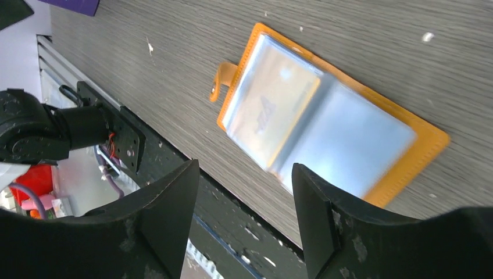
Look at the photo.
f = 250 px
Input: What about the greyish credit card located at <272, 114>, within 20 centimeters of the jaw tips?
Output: Yes
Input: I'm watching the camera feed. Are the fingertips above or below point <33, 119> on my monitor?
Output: Below
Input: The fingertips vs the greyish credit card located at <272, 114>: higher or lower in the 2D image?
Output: Lower
